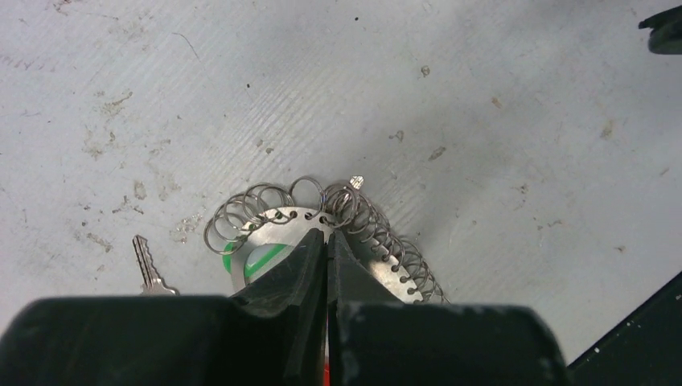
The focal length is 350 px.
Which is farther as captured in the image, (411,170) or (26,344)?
(411,170)

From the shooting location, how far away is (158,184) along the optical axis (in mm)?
193

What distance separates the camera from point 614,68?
0.188m

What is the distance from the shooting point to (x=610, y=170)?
197mm

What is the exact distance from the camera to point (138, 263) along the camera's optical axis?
199 millimetres

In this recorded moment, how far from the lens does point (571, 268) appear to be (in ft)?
0.674

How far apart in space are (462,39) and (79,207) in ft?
0.756

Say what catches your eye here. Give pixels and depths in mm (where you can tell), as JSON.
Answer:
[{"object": "table", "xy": [482, 121], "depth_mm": 191}, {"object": "keyring", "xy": [277, 215]}]

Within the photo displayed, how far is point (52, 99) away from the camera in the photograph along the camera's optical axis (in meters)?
0.184

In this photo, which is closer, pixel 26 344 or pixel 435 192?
pixel 26 344

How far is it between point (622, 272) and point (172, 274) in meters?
0.267

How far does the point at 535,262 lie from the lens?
205mm

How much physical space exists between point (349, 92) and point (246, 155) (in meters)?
0.066

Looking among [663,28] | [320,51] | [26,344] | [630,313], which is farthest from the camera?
[630,313]

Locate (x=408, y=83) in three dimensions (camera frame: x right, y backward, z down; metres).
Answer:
(0.038, -0.187, -0.061)

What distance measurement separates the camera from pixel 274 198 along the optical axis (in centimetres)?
19.5

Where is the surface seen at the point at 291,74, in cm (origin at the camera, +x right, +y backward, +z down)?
(-2.5, -18.5, -6.5)

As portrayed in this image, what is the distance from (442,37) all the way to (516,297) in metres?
0.156
